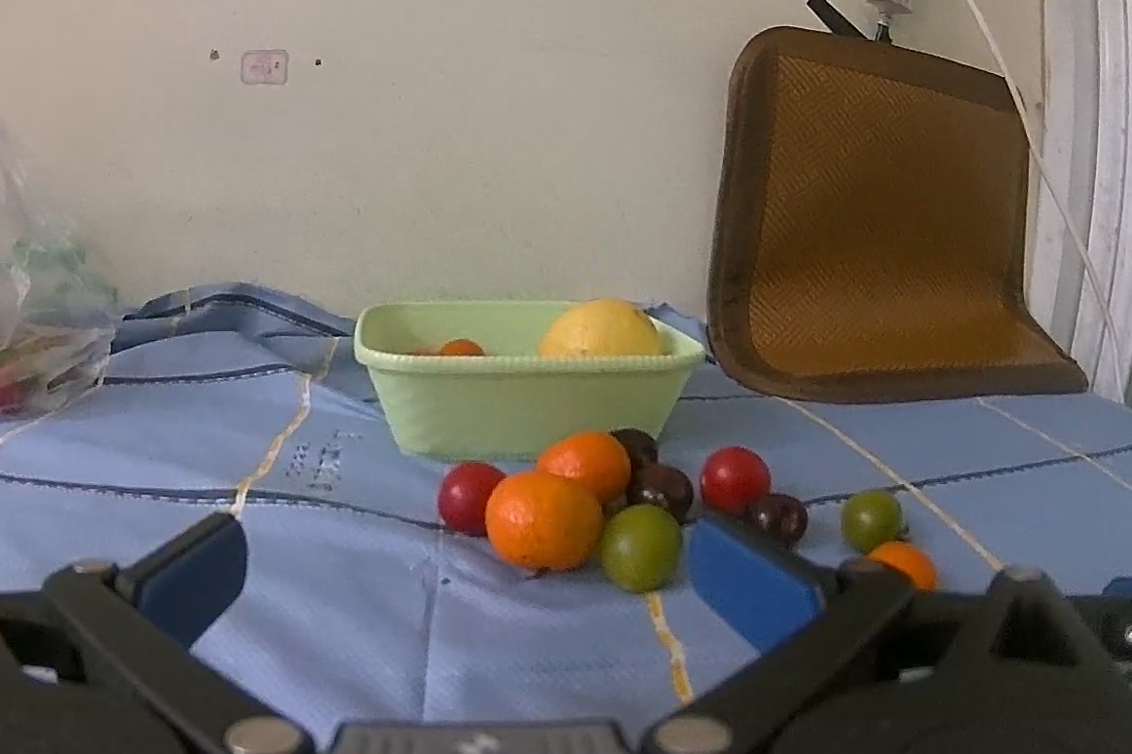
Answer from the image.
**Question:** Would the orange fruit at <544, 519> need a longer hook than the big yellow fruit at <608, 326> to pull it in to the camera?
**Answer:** no

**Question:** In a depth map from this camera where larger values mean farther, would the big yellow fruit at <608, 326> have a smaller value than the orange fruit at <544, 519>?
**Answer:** no

